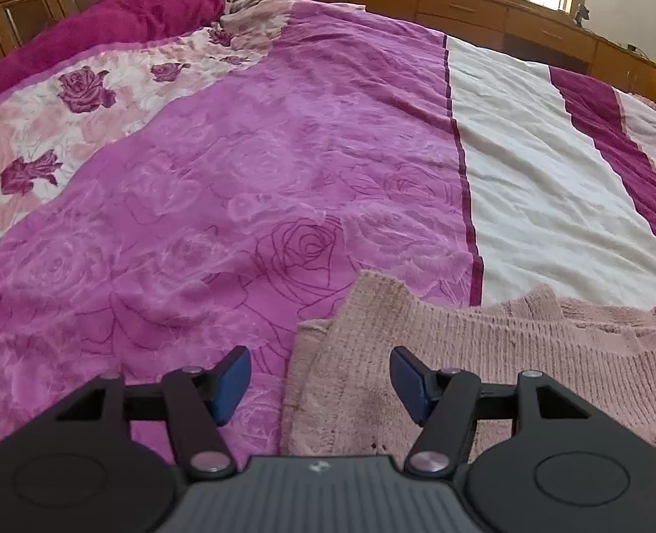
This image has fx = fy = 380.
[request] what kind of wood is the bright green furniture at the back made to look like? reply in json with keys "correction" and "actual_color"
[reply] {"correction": "the furniture at the back isn't bright green", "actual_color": "brown"}
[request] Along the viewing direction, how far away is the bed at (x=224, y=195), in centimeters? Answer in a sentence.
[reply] It's 31.0 cm away.
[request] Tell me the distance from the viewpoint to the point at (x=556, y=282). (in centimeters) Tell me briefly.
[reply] Looks like 26.3 cm.
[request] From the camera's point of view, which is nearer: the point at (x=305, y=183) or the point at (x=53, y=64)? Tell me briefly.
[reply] The point at (x=305, y=183), I think.
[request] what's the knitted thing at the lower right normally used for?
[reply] it looks like a piece of knitwear, which is normally worn to keep warm.
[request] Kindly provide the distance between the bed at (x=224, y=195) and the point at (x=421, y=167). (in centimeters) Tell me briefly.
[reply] roughly 21.6 cm
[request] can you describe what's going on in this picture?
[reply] a knitted garment is lying bunched up on a bed with a colorful rose-patterned cover. there's wooden furniture along the back, and the dark gripper's two fingers reach in from the bottom.
